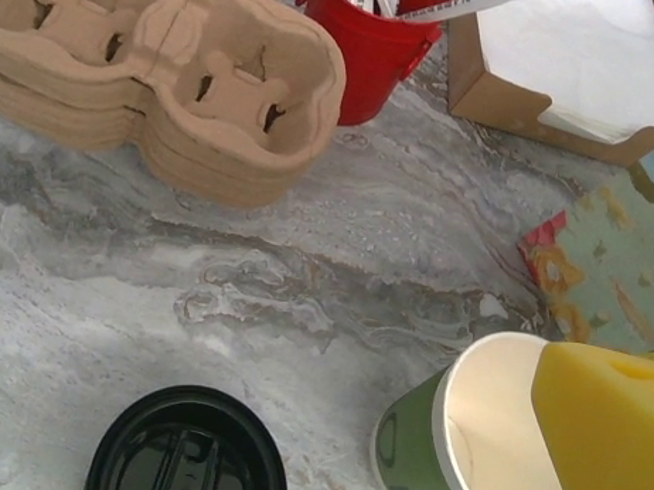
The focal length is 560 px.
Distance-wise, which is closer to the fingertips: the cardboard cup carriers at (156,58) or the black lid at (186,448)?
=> The black lid
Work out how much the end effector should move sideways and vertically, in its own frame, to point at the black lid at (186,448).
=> Left 3.3 cm, then down 16.8 cm
